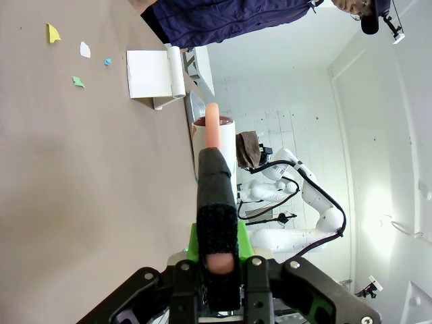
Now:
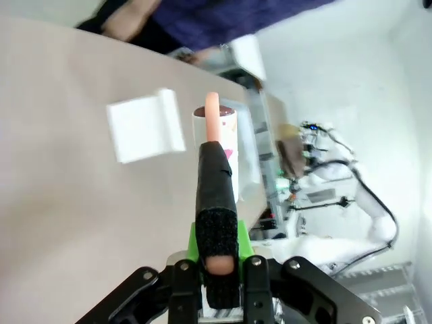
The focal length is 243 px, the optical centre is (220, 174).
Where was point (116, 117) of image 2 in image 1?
[132, 61]
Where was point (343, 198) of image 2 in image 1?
[281, 214]
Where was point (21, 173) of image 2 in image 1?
[66, 59]
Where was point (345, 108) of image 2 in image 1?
[283, 133]
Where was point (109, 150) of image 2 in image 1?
[124, 84]
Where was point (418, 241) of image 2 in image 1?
[357, 256]
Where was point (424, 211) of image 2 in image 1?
[361, 227]
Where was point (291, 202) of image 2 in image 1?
hidden
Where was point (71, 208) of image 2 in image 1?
[95, 112]
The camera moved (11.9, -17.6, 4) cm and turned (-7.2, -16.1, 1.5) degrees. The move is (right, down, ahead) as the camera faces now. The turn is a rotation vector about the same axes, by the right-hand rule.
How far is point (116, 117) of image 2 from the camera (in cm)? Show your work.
Same point in image 1: (132, 61)
Lens distortion: too large to triangulate
Depth by eye ~ 38.9 cm
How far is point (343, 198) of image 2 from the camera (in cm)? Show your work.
Same point in image 1: (281, 214)
Lens distortion: too large to triangulate
Depth by eye ~ 246.7 cm
